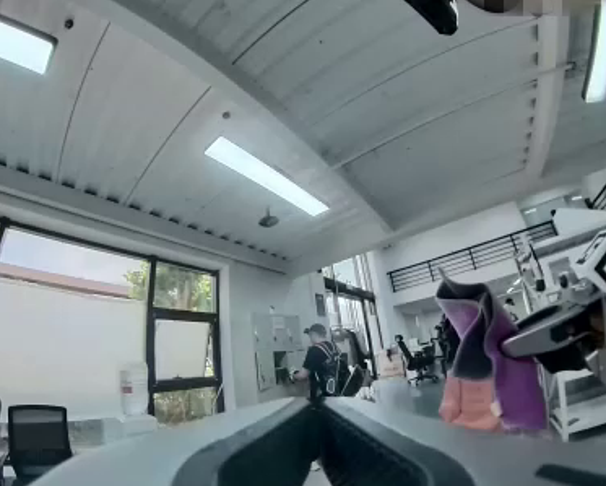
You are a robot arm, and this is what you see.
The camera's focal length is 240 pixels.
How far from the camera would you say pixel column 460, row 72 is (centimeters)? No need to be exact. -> 144 centimeters
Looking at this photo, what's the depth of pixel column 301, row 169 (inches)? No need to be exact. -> 92 inches
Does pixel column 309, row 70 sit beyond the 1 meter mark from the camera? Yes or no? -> yes
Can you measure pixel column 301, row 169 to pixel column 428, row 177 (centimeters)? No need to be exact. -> 144 centimeters
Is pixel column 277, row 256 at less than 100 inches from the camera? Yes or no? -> no
